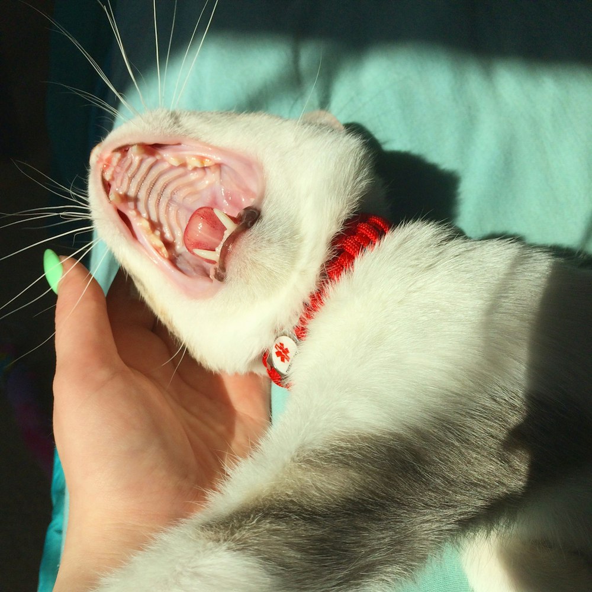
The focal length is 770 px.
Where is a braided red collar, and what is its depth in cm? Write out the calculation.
Location: (334, 269)
Endpoints: (270, 377), (372, 216)
Size in pixels = √((372 − 270)² + (377 − 216)²) = 191 px
True size ≈ 6.2 cm
Distance from the camera = focal length × true size / size in pixels = 770 × 6.2 / 191 = 25.0 cm
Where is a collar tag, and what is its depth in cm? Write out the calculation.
Location: (283, 353)
Endpoints: (277, 371), (289, 335)
Size in pixels = √((289 − 277)² + (371 − 335)²) = 38 px
True size ≈ 1.2 cm
Distance from the camera = focal length × true size / size in pixels = 770 × 1.2 / 38 = 24.3 cm
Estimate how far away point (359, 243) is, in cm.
24.9
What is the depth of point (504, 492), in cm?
22.2
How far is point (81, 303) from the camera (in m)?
0.269
